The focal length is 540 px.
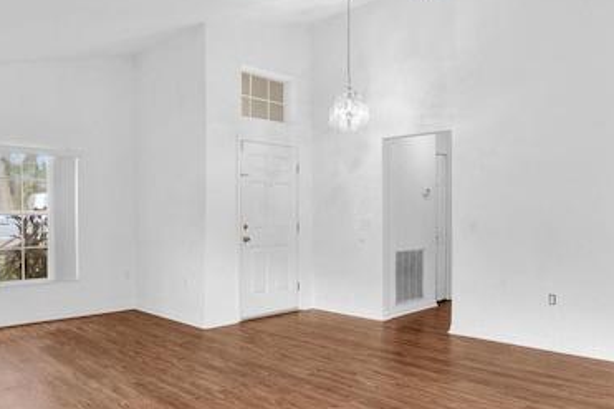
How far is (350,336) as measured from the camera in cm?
551

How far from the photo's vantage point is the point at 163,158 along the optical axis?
6675mm

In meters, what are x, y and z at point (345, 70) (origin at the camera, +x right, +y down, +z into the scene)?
(0.47, -1.65, 6.72)

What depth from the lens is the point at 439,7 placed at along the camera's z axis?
19.2 feet

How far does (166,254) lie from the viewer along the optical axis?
260 inches

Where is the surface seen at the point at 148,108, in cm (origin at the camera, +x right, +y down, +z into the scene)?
(-205, -123, 698)

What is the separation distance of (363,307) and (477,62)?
3044mm

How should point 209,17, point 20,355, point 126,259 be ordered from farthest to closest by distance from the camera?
point 126,259, point 209,17, point 20,355

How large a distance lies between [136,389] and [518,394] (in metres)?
2.73

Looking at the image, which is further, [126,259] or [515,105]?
[126,259]

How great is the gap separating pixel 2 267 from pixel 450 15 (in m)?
5.74

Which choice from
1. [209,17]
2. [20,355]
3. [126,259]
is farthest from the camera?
[126,259]

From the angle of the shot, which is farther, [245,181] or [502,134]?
[245,181]

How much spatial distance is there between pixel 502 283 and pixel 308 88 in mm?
3484

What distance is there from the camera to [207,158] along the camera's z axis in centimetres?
600

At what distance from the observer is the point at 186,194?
6.28 meters

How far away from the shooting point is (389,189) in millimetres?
6430

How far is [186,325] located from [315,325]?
4.86 ft

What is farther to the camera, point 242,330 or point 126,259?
point 126,259

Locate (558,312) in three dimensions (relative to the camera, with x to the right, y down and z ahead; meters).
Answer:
(2.29, 0.98, 4.91)

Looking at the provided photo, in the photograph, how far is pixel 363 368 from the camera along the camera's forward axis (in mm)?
4404

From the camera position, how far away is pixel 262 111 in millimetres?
6747

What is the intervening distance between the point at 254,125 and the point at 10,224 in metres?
3.08
